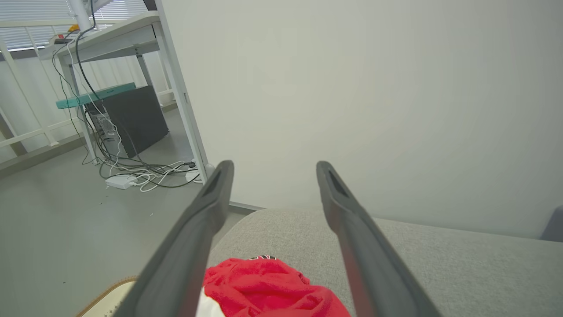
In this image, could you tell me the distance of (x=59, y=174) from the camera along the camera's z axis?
1.52m

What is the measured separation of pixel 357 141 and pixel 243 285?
16.57 inches

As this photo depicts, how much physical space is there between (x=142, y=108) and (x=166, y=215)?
42.74 inches

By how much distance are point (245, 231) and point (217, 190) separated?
0.29 metres

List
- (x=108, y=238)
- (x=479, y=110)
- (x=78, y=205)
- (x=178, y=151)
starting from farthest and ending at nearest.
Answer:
1. (x=178, y=151)
2. (x=78, y=205)
3. (x=108, y=238)
4. (x=479, y=110)

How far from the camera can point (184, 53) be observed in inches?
24.18

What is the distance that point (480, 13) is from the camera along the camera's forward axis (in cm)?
33.8

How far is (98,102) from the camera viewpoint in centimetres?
136.5

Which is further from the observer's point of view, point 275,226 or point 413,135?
point 413,135

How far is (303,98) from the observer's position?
533 millimetres

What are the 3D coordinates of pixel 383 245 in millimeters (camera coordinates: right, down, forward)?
(30, 27, 63)

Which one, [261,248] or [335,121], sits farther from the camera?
[335,121]

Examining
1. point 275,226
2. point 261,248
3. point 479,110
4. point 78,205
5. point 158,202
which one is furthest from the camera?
point 78,205

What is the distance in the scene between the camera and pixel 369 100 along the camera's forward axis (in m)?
0.47

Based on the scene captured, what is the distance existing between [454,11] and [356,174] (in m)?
0.38

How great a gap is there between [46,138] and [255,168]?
2397 millimetres

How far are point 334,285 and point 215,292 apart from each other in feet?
0.39

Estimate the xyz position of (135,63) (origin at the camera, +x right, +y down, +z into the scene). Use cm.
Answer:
(-177.0, -108.4, 253.5)

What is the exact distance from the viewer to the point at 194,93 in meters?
0.67

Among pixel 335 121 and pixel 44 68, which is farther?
pixel 44 68

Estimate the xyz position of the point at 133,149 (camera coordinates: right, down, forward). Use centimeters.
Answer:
(-108.8, -1.9, 154.8)

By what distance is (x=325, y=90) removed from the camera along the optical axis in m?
0.50

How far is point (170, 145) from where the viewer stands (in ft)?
5.45
